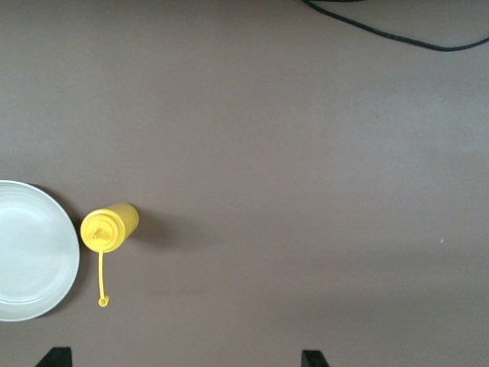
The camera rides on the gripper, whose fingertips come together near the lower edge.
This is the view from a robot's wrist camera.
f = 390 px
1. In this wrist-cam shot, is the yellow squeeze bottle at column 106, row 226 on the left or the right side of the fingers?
Left.
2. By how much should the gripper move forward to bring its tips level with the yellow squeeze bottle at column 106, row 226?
It's 9.9 inches.
